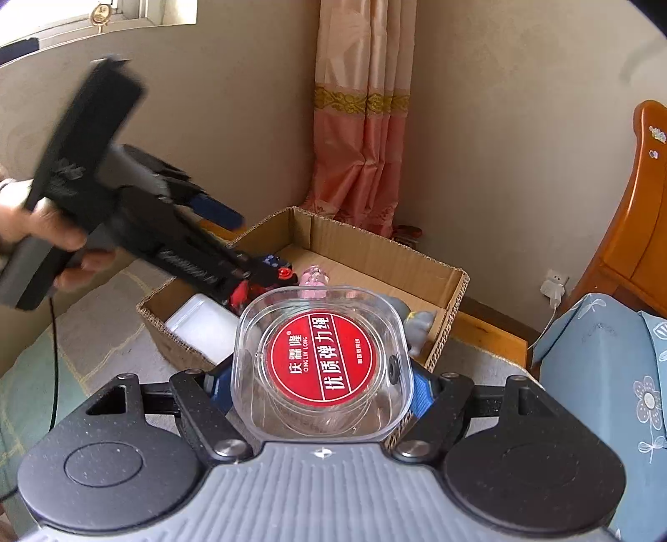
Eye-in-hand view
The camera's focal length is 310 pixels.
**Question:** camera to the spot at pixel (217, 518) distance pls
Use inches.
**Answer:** around 1.4 in

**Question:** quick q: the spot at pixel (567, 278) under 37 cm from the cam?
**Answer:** nope

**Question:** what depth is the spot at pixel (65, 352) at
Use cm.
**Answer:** around 28.4 cm

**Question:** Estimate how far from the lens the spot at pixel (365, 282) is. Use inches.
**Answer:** around 15.9 in

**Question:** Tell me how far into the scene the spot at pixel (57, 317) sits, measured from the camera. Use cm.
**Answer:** around 32.9 cm

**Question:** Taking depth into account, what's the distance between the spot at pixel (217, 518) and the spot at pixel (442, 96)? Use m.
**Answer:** around 1.043 m

